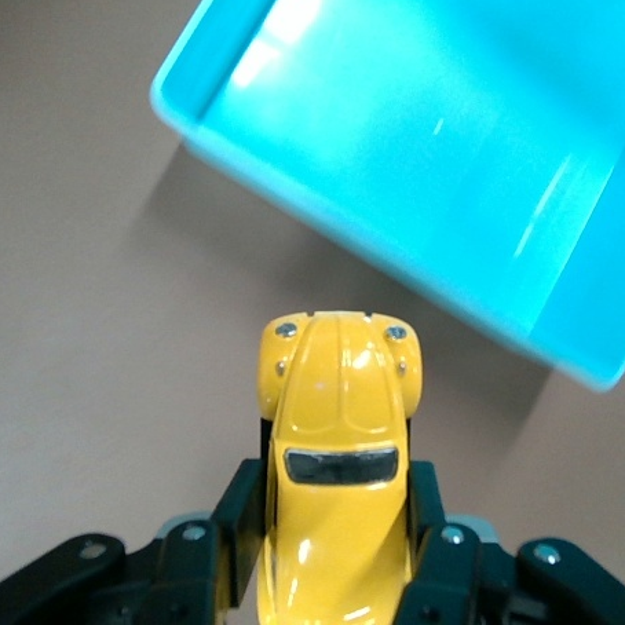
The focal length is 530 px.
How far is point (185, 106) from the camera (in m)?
0.31
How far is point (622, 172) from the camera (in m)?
0.44
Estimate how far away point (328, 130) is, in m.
0.38
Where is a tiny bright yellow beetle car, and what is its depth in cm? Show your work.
Position in the image: (339, 373)
Edge pixels: (267, 468), (408, 468)
Size in the image = 408 − 267 = 141 px
Physical size ≈ 3.9 cm
Distance = focal length × physical size / size in the image = 530 × 3.9 / 141 = 14.7 cm
